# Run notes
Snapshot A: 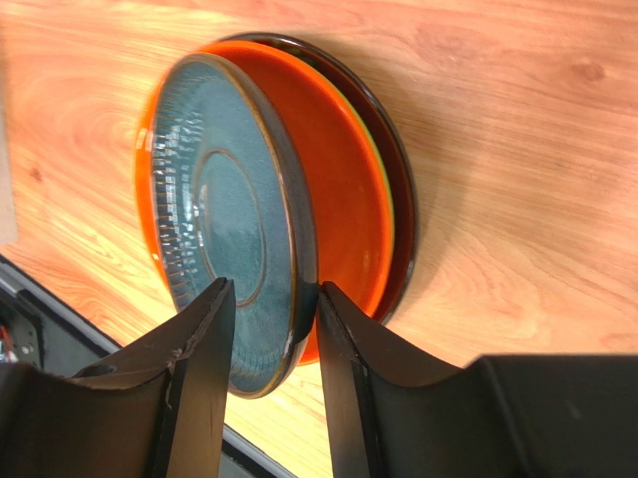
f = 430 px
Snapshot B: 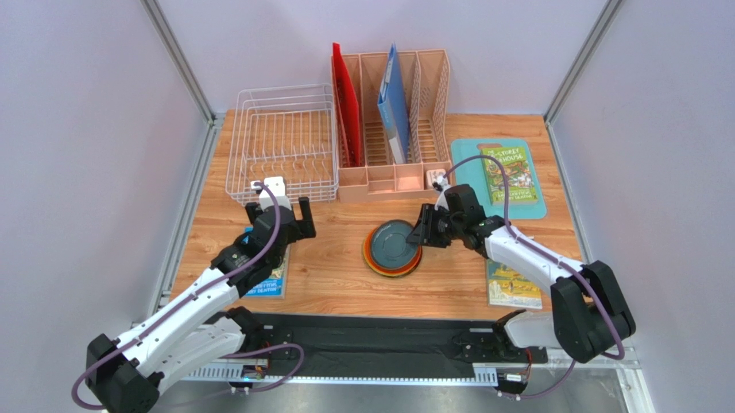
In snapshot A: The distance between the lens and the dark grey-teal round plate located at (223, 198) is 17.4 cm.
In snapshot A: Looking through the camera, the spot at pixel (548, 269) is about 16.9 cm away.
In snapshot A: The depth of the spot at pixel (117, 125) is 26.5 cm.
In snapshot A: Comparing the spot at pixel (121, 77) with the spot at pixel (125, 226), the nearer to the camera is the spot at pixel (121, 77).
